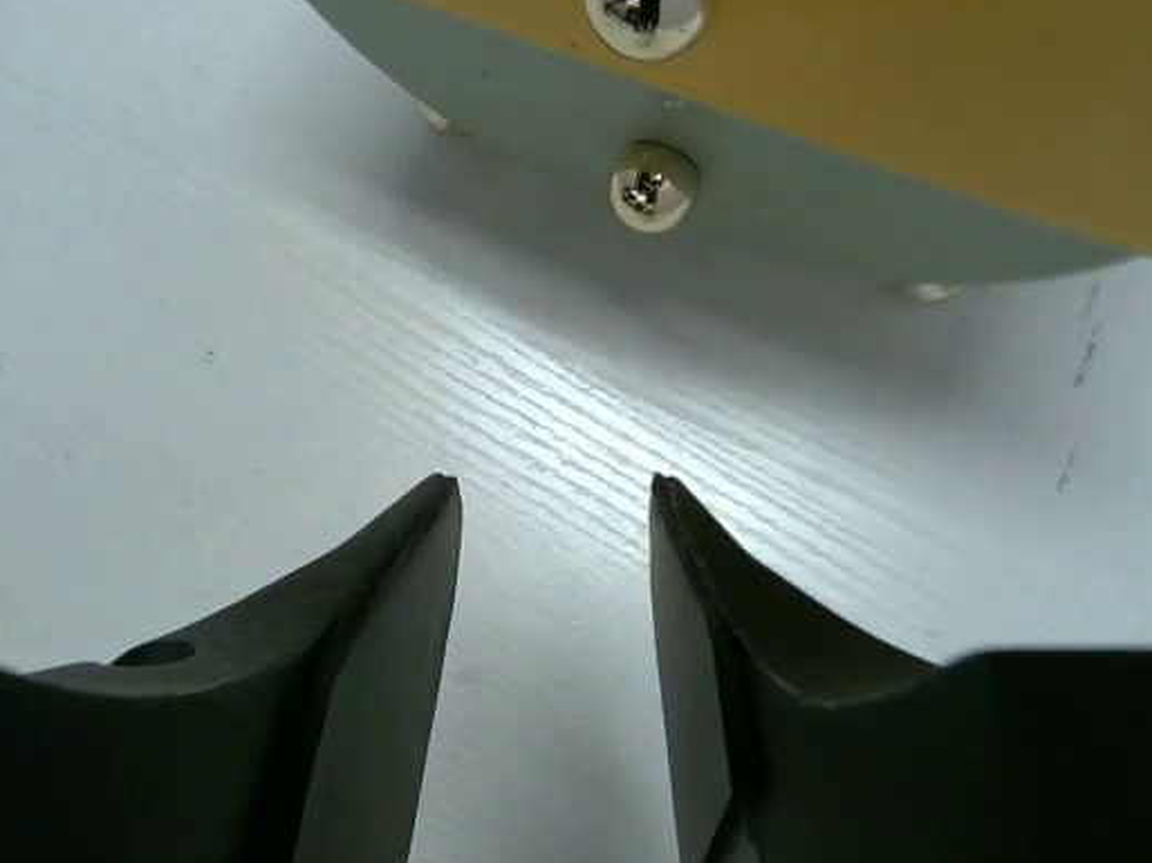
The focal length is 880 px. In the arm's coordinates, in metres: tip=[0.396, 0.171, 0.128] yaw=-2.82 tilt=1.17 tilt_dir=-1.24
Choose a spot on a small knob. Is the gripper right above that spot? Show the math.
Small knob: pixel (651, 189)
Spot straight below the gripper: (575, 564)
Gap right in the image ≈ 0.020 m
Gap up in the image ≈ 0.084 m
Image right, in the arm's axes = (cos(yaw), sin(yaw)) = (cos(-2.82), sin(-2.82)) = (-0.949, -0.316)
Image up, in the arm's axes = (-sin(yaw), cos(yaw)) = (0.316, -0.949)
Move = gap right · image right + gap up · image up = 0.020 · (-0.949, -0.316) + 0.084 · (0.316, -0.949) = (0.008, -0.086) m
Goal = tip + move = (0.396, 0.171) + (0.008, -0.086) = (0.404, 0.085) m
Length of the move = √(0.008² + (-0.086)²) = 0.086 m
Lined up (within 0.02 m)? 0.086 ≥ 0.02, so no
